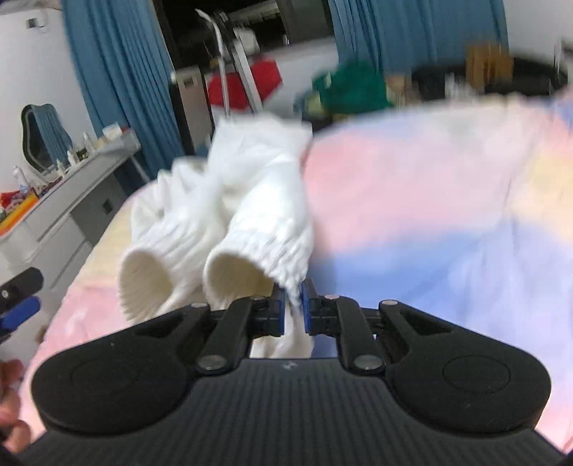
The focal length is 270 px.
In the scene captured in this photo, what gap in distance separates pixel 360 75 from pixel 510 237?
1.26 m

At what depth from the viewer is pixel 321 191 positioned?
448 millimetres

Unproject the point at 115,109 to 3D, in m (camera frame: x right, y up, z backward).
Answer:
(-1.432, 0.943, -1.645)

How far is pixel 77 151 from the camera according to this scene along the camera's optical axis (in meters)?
1.43

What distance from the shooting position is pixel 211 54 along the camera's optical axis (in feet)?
6.44

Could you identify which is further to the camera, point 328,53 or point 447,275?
point 328,53

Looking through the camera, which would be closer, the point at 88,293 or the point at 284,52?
the point at 88,293

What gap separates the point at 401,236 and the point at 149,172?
2.15 m

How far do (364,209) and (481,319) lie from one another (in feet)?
0.75

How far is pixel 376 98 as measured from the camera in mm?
1146

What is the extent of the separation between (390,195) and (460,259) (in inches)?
6.10

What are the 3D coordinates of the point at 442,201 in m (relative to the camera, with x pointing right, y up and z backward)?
(0.218, 0.036, -0.345)

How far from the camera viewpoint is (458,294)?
0.782 feet

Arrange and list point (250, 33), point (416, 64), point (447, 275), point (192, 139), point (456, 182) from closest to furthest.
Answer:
point (447, 275) → point (456, 182) → point (192, 139) → point (416, 64) → point (250, 33)

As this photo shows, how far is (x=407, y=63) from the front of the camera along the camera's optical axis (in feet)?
4.40

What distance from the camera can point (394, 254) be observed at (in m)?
0.30

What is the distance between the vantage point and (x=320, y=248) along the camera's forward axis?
13.66 inches

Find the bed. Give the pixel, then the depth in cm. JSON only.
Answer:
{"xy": [430, 215], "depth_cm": 33.3}
